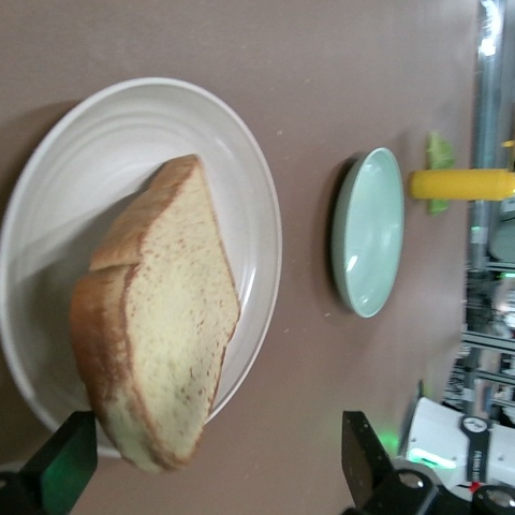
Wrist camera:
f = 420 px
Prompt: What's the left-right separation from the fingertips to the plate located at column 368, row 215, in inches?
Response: Right by 6.5 in

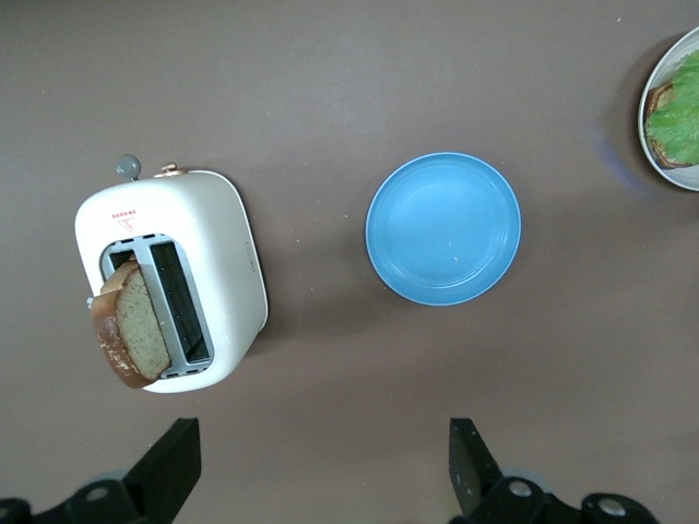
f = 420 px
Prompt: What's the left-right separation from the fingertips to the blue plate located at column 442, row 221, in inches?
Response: Right by 5.0 in

